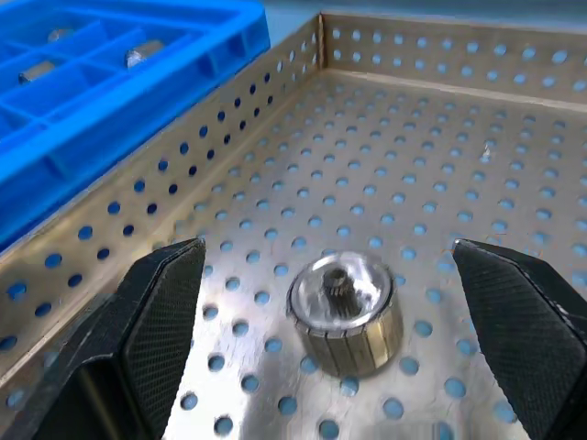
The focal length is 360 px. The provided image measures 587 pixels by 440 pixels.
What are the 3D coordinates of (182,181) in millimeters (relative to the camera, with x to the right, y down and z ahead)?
(-55, -20, 183)

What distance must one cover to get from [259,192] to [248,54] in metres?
0.082

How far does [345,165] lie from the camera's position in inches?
7.55

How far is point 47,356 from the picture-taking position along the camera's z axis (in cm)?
14.0

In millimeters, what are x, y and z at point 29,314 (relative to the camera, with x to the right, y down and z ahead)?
(-100, 36, 135)

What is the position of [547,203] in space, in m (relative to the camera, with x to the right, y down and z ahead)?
(0.115, -0.008, 0.160)

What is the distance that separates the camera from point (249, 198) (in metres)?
0.184

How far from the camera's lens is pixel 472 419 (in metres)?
0.109

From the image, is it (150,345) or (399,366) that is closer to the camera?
(150,345)

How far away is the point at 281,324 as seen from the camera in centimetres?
13.6

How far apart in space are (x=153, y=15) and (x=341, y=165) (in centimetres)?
19.3

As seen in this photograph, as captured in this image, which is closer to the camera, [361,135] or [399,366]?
[399,366]

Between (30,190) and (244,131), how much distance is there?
0.376ft

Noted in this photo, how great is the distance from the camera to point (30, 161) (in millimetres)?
130

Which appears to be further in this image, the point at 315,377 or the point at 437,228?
the point at 437,228

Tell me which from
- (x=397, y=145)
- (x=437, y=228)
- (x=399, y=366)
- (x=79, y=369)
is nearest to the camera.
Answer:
(x=79, y=369)

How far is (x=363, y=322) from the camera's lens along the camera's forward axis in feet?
0.359

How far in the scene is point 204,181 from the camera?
19.6 cm

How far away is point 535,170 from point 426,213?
62 millimetres

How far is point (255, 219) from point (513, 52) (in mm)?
179

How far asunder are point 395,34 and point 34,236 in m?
0.230

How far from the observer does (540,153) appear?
0.594 ft

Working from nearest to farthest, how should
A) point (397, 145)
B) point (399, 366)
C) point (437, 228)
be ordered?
point (399, 366)
point (437, 228)
point (397, 145)
